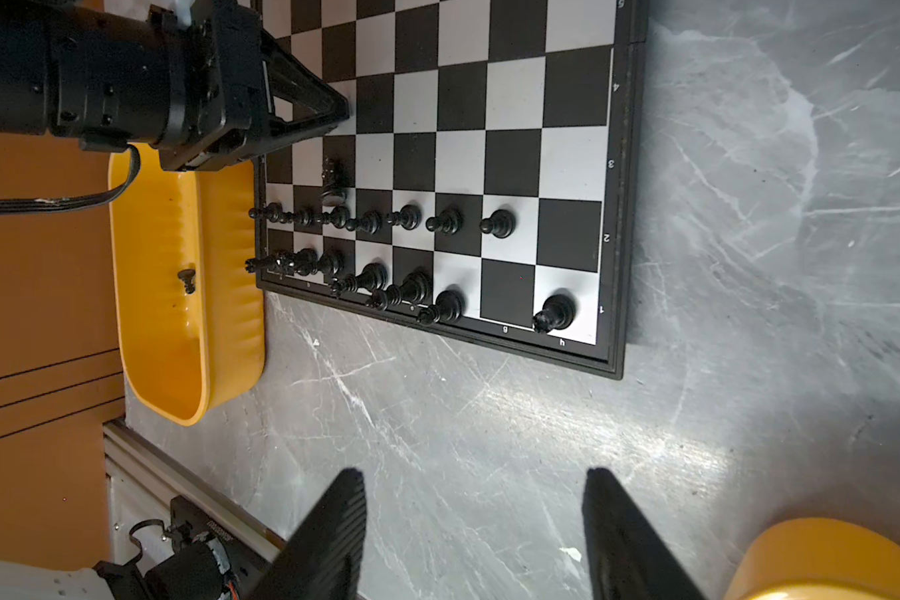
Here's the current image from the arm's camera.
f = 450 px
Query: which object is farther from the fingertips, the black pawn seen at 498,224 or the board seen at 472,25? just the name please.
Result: board
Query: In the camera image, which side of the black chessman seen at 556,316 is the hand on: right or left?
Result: left
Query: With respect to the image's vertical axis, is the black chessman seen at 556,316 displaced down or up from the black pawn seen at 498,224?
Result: down
